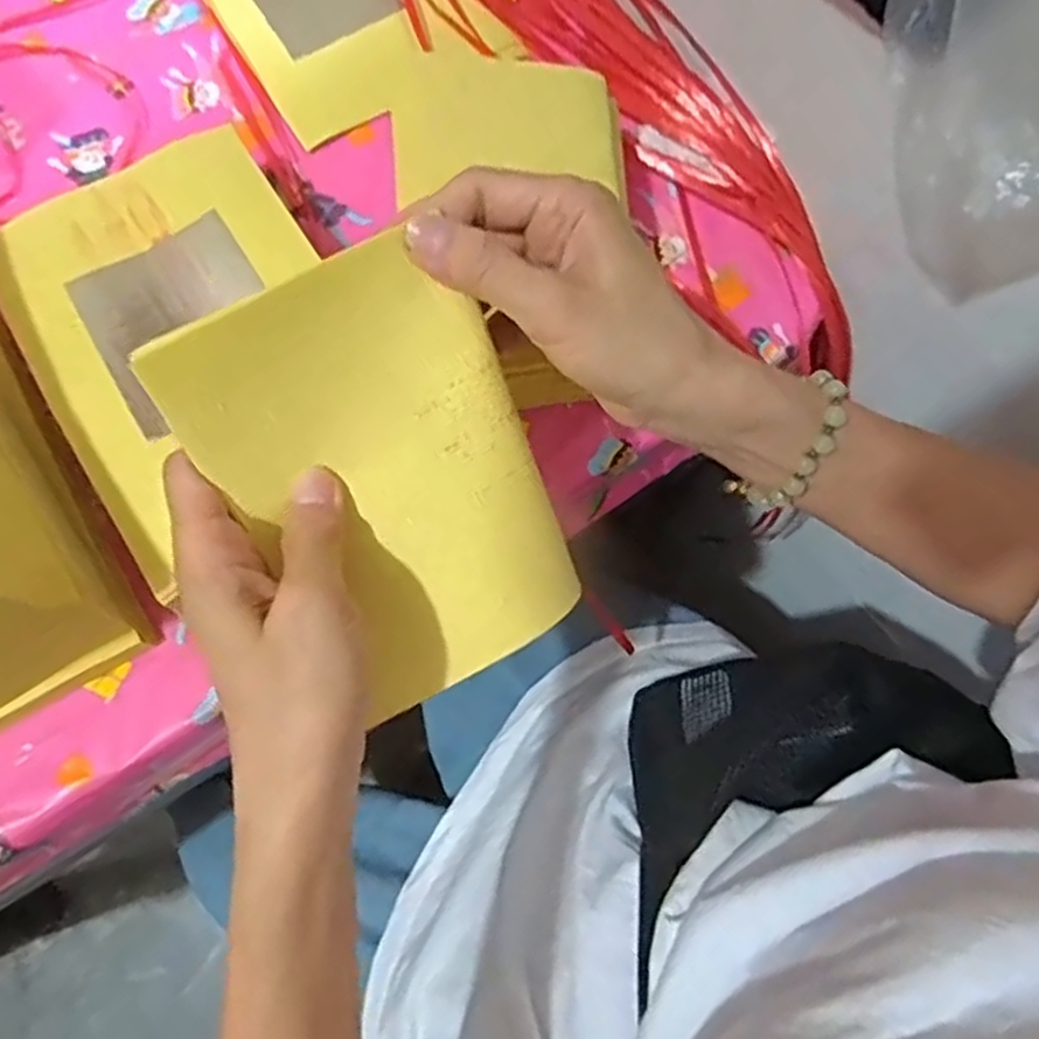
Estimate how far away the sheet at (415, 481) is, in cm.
29.4
